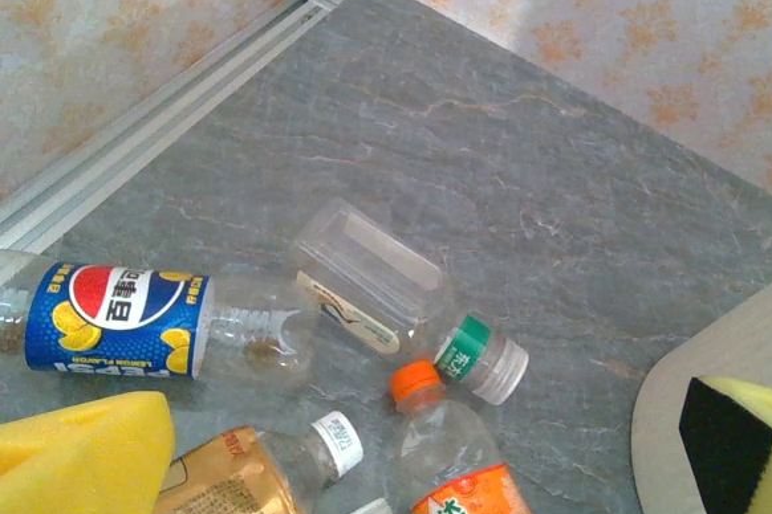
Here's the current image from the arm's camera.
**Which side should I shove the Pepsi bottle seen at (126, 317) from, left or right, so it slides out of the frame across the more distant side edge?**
left

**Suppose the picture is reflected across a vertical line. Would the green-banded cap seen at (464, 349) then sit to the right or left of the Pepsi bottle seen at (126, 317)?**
left

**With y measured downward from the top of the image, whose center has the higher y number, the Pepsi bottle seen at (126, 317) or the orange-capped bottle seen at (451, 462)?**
the orange-capped bottle

